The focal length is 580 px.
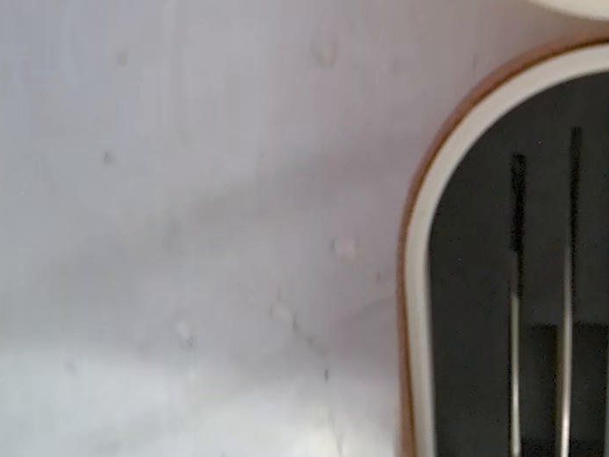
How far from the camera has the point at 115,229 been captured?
113 mm

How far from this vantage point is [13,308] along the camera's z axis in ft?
0.41

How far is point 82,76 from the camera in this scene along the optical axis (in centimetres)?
10.6

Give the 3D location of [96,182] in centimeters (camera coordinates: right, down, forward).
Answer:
(-3.4, -0.8, 11.1)

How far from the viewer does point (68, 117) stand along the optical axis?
0.11 m

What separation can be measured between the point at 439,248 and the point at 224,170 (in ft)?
0.14

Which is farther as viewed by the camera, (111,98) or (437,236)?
(111,98)

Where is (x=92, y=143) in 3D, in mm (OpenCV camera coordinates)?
(-34, -14, 109)

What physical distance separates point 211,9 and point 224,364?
5.9cm

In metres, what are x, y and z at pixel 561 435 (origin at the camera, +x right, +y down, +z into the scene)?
(0.037, 0.028, 0.081)

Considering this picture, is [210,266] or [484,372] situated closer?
[484,372]

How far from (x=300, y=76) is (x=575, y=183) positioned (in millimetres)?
47

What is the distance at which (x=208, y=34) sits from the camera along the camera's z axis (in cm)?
9.8

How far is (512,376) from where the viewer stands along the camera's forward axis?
80 millimetres

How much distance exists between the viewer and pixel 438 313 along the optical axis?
8.1 cm

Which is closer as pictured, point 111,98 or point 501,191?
point 501,191

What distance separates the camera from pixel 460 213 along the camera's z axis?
0.253ft

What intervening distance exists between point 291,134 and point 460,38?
0.103 feet

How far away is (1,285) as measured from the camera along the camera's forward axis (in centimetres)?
12.3

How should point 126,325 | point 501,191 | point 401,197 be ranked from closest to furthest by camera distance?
point 501,191
point 401,197
point 126,325

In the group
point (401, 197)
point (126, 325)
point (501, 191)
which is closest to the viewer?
point (501, 191)

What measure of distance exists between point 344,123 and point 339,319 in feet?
0.11

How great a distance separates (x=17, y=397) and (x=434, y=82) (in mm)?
98
